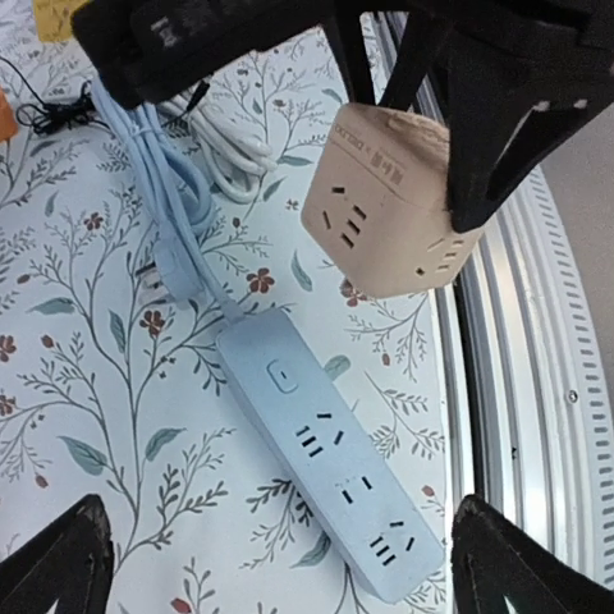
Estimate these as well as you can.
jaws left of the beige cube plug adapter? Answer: Yes
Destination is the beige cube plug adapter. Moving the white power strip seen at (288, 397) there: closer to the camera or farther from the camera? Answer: Closer
